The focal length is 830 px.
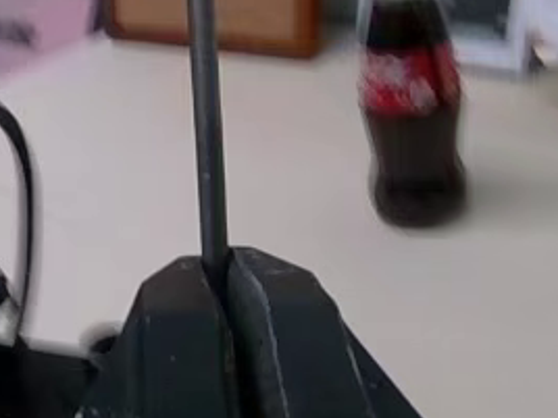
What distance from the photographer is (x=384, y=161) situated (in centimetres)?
46.5

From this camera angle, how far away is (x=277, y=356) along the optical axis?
71 mm

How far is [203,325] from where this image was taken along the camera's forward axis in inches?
2.90

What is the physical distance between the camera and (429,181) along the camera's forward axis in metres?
0.460

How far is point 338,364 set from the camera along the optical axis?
72mm

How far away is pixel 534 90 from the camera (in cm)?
61.8

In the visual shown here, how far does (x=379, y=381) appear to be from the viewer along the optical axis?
0.238 ft

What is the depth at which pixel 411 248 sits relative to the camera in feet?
1.555

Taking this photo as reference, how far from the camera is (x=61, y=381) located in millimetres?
196
